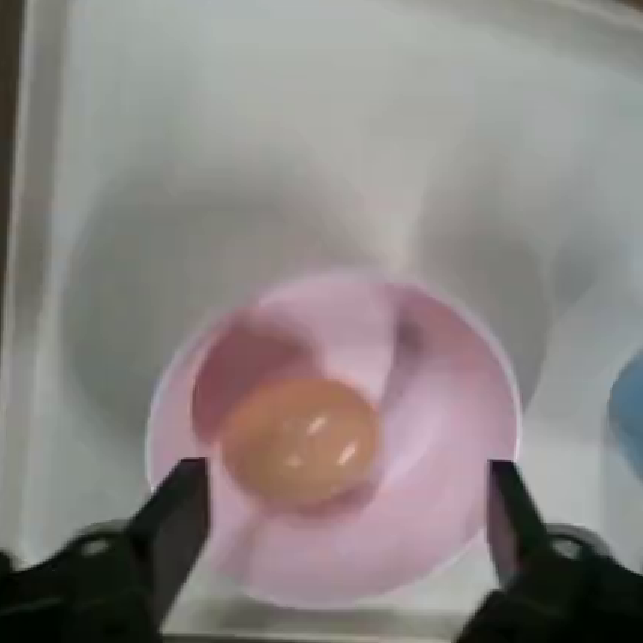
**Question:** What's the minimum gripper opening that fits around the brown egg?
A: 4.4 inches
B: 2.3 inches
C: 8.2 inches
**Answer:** B

